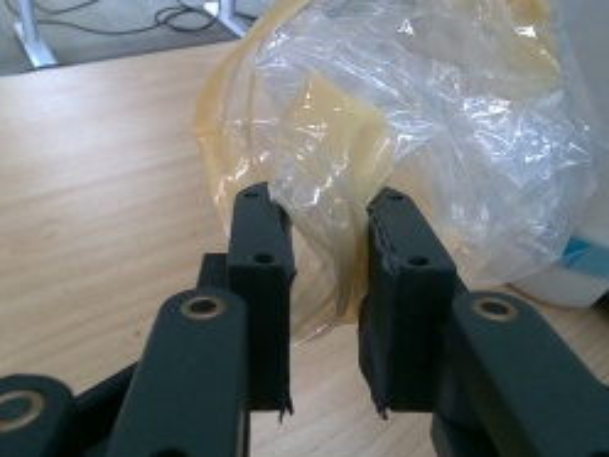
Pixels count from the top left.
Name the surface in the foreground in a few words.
A light wood-grain tabletop
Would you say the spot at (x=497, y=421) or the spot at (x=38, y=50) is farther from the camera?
spot at (x=38, y=50)
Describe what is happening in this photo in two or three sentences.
A black two-fingered gripper is positioned around part of a crumpled, clear plastic bag with yellowish edges. The bag is over a light wood-grain tabletop, next to a whitish object with a blue band at the right. Cables and light-coloured furniture legs are visible on the floor in the background.
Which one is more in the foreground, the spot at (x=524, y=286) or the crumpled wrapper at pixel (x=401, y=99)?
crumpled wrapper at pixel (x=401, y=99)
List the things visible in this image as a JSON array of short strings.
["black gripper fingers", "crumpled clear and yellowish plastic bag", "wood-grain tabletop", "whitish object with a blue band", "dark cables on the floor", "light-coloured furniture legs"]
